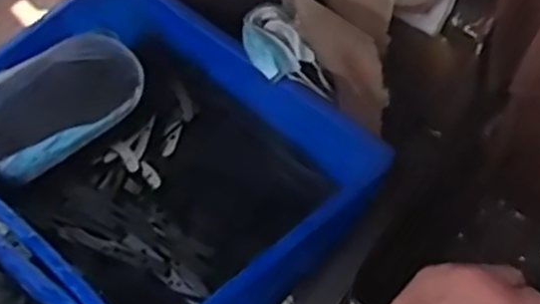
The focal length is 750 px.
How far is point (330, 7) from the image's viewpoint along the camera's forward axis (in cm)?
59.4

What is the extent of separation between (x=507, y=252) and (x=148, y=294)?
370mm

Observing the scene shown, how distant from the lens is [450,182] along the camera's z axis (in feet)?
2.339

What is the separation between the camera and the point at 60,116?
2.780 ft

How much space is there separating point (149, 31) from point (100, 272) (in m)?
0.282

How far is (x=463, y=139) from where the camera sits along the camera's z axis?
0.684m

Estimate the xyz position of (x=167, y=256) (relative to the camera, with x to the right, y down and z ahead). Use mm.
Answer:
(-105, 108, 793)

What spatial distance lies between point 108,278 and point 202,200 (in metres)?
0.125

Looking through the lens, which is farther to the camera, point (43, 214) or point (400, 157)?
point (43, 214)

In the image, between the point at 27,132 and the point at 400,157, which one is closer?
the point at 400,157

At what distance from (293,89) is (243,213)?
14.7cm

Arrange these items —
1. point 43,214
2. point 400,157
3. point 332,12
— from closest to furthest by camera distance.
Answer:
1. point 332,12
2. point 400,157
3. point 43,214

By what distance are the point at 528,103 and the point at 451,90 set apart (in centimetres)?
9.7

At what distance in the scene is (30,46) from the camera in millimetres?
834

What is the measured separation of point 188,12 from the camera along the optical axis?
88.5 cm

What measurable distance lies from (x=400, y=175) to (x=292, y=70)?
0.158m

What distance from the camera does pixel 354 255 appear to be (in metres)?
0.708

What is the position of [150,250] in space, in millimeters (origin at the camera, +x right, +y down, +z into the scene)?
(-123, 102, 797)

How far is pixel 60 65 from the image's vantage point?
2.797 ft

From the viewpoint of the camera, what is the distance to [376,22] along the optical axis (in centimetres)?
58.3

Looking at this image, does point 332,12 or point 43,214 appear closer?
point 332,12

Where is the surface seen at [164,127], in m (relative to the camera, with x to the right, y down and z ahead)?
(-0.118, -0.029, 0.860)

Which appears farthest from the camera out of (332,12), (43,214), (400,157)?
(43,214)
